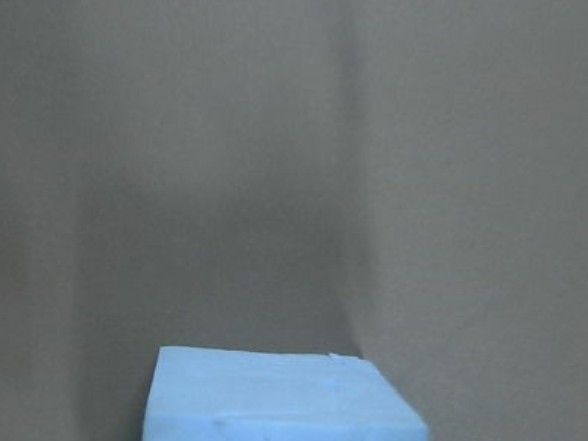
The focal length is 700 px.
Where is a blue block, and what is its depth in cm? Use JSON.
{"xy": [239, 423], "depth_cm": 14.8}
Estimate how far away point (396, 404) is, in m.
0.165
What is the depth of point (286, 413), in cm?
15.4
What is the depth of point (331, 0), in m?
0.213
